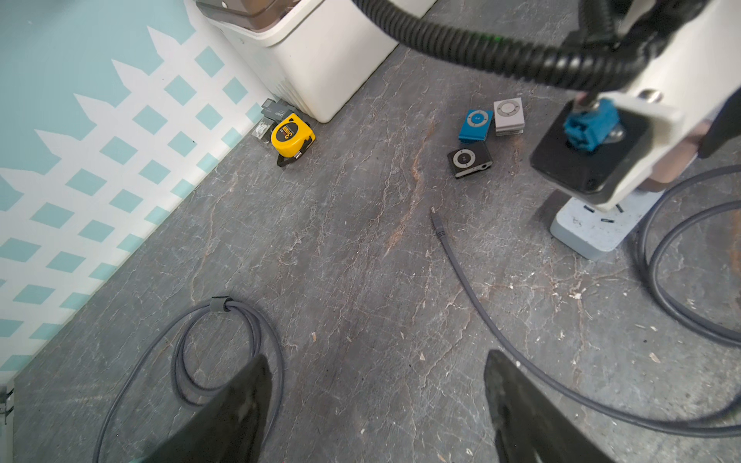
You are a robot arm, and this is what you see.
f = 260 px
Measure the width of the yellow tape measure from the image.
The width across the yellow tape measure works out to 55 millimeters.
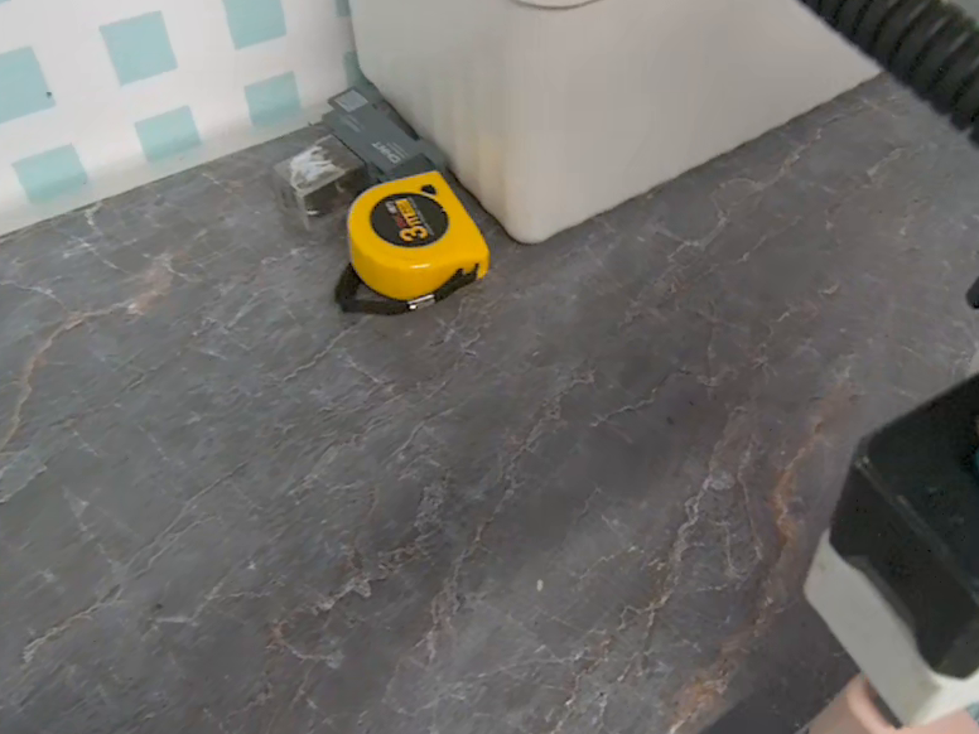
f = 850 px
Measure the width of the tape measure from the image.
The width across the tape measure works out to 57 millimeters.
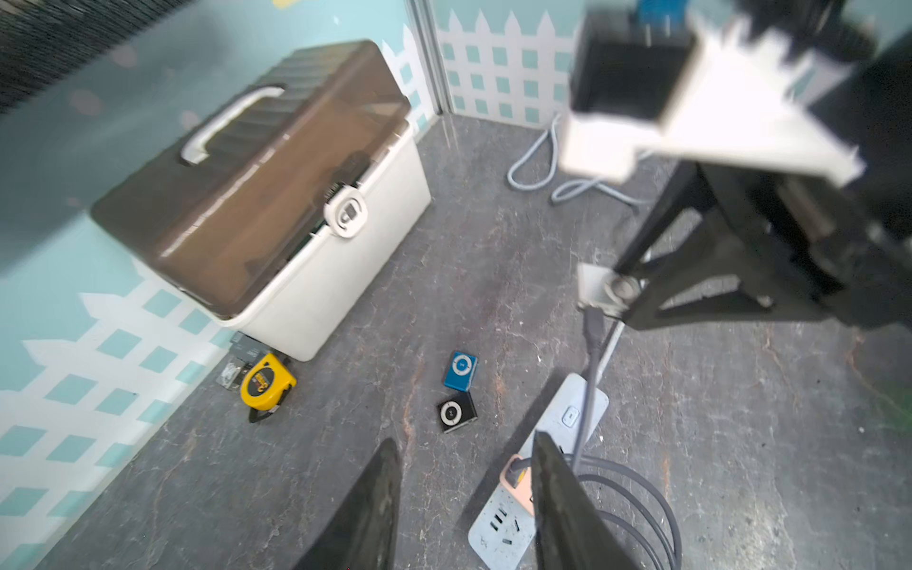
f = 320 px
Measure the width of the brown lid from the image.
The width across the brown lid works out to 178 millimeters.
